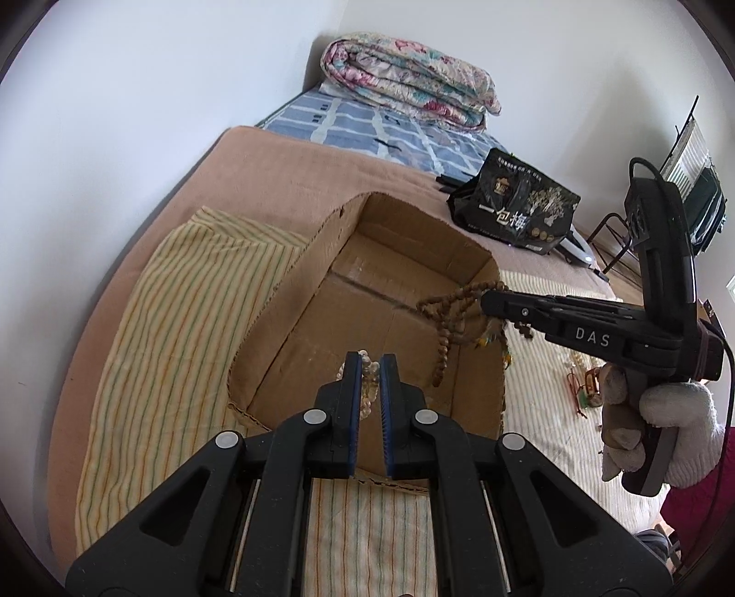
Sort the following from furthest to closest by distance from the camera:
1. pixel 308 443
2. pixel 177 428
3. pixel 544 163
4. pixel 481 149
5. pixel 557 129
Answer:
pixel 544 163 → pixel 557 129 → pixel 481 149 → pixel 177 428 → pixel 308 443

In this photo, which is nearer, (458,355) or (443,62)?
(458,355)

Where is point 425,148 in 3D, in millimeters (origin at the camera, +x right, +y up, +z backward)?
(162, 405, -729)

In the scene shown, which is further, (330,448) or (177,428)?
(177,428)

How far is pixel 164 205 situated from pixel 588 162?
2.334 m

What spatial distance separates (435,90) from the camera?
0.888 meters

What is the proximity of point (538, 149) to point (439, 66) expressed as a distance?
3.576ft

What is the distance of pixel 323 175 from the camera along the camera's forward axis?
16.69 inches

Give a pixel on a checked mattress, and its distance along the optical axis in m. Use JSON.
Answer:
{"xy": [367, 128], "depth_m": 0.704}

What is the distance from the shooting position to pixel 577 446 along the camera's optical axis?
0.234 m

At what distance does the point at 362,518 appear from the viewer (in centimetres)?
15.4

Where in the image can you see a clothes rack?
(689, 183)

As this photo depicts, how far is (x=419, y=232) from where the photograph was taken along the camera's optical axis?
1.051 feet

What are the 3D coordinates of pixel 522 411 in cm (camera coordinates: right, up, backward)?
(16.3, -12.9, -24.9)

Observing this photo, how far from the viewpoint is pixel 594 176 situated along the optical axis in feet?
4.941

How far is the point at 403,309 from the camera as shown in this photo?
0.284 metres

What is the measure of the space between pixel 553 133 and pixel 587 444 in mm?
1891

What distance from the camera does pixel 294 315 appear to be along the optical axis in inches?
8.91

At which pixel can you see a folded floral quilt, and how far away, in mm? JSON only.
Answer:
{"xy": [408, 77], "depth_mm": 859}

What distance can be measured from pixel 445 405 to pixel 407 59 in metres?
1.098
